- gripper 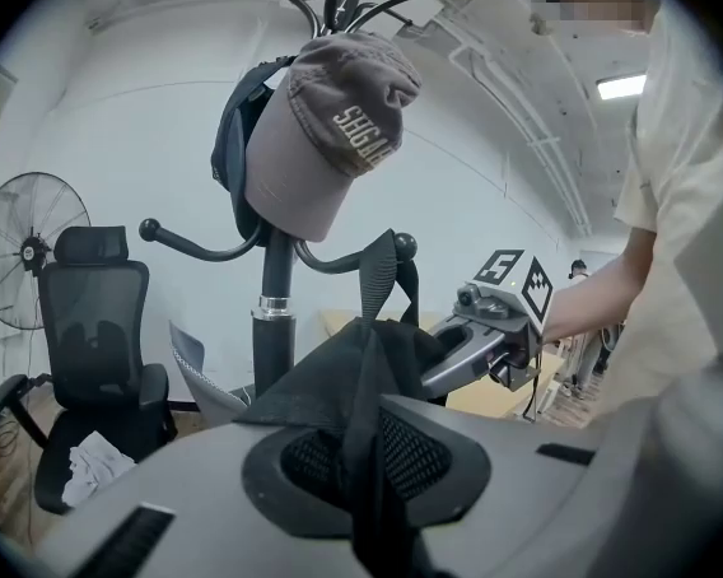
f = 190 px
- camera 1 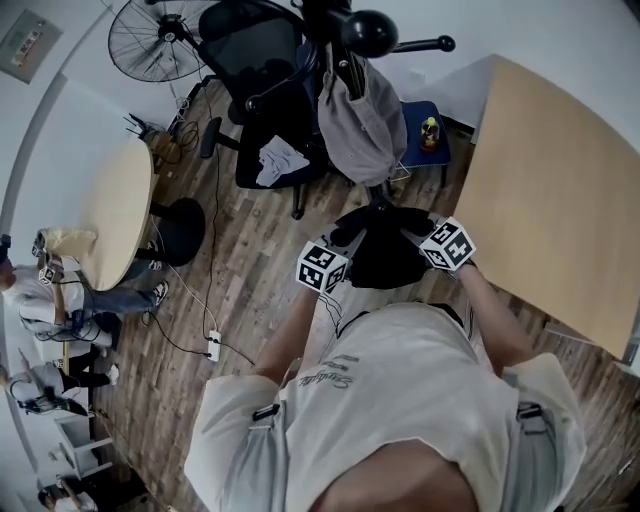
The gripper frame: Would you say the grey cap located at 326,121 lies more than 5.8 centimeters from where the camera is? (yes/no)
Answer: Yes
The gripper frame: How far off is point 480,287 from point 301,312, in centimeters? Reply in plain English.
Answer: roughly 105.3 centimeters
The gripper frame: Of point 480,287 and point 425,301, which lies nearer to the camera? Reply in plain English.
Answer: Point 480,287 is the nearer one.
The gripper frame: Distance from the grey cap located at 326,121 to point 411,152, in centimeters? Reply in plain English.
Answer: Estimated: 146.9 centimeters.
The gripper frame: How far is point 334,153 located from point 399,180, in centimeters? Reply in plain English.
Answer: That's roughly 130.7 centimeters.
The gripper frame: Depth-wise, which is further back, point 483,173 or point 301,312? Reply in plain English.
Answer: Looks like point 483,173.
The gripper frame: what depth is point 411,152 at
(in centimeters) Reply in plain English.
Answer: Close to 123.2 centimeters.
